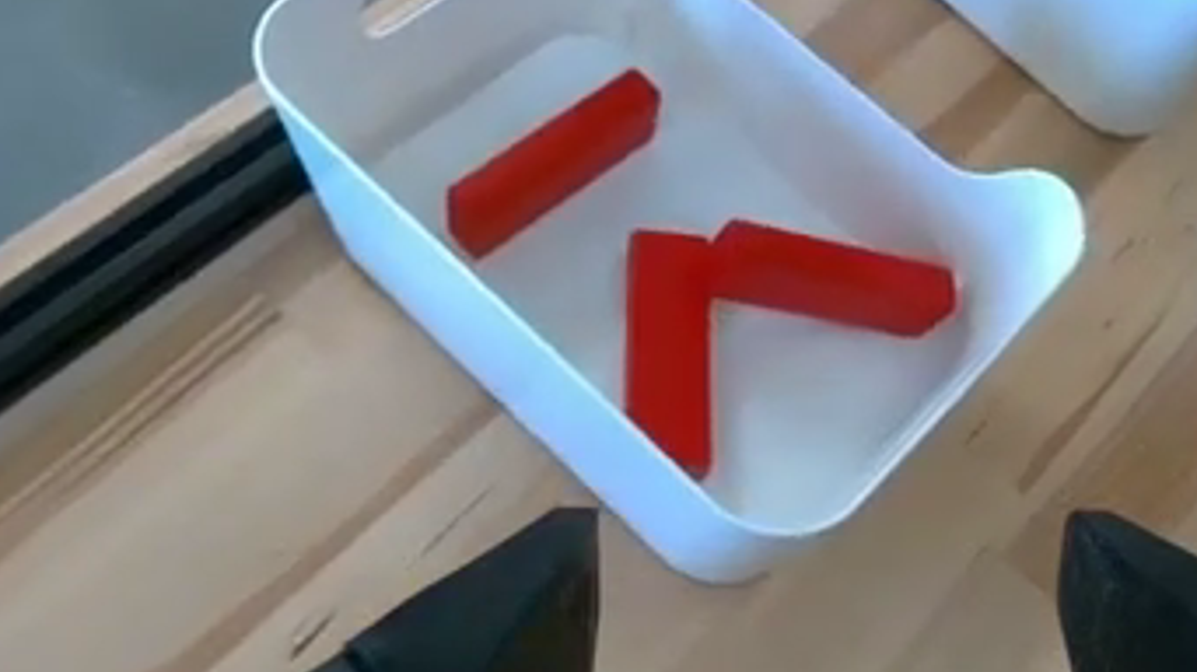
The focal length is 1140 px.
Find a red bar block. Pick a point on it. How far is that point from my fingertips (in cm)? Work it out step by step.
Where the fingertips would meet: pixel (851, 569), depth ≈ 11.0 cm
Red bar block: pixel (803, 274), depth ≈ 34.5 cm
Ahead = object depth − fingertip depth = 34.5 − 11.0 = 23.5 cm
Right of the fingertips ≈ 0.7 cm
Down from the fingertips ≈ -4.8 cm
Total distance = √(ahead² + right² + down²) = √(23.5² + 0.7² + (-4.8)²) = 24.0 cm
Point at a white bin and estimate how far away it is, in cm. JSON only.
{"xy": [407, 96], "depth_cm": 35.5}
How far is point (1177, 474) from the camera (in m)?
0.371
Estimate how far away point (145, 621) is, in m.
0.299
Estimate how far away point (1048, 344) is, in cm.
38.4
